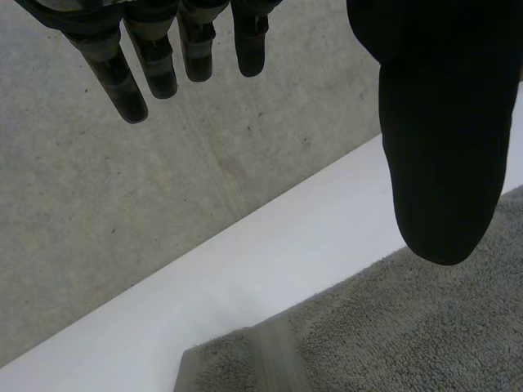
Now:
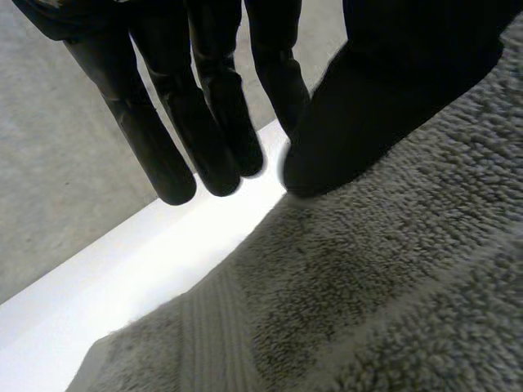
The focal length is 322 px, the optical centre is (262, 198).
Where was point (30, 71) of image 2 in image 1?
[171, 116]
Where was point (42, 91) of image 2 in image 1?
[176, 130]
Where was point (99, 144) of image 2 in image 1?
[209, 171]
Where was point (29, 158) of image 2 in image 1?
[163, 180]
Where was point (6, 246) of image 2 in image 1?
[143, 242]
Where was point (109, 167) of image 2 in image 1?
[215, 188]
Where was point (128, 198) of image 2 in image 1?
[225, 214]
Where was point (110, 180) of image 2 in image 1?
[214, 198]
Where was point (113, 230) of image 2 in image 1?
[213, 238]
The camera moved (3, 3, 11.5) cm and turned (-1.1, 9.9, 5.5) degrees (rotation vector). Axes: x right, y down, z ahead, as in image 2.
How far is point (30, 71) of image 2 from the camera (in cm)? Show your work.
In image 1: (171, 116)
Lens distortion: small
With the camera's turn undone = (171, 116) rotated by (1.1, -9.9, -5.5) degrees = (98, 116)
Disparity in x = 98 - 30 = 68 px
Pixels from centre = 98 - 262 = -164 px
Depth = (focal length * move right - pixels from centre * move ahead) / disparity = (322 * 3 - (-164) * 11.5) / 68 = (966 - (-1886)) / 68 = 2852 / 68 = 41.9 cm
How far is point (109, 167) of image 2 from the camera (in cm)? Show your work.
In image 1: (215, 188)
Lens distortion: small
With the camera's turn undone = (215, 188) rotated by (1.1, -9.9, -5.5) degrees = (155, 189)
Disparity in x = 155 - 109 = 46 px
Pixels from centre = 155 - 262 = -107 px
Depth = (focal length * move right - pixels from centre * move ahead) / disparity = (322 * 3 - (-107) * 11.5) / 46 = (966 - (-1230.5)) / 46 = 2196.5 / 46 = 47.8 cm
